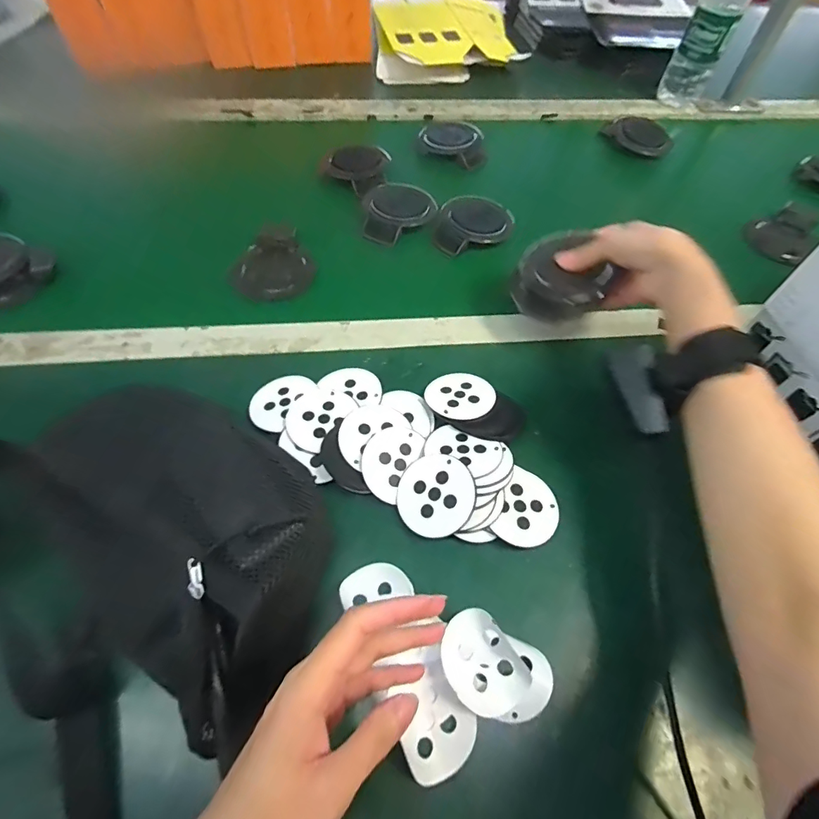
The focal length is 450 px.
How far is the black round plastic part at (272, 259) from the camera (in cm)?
50.9
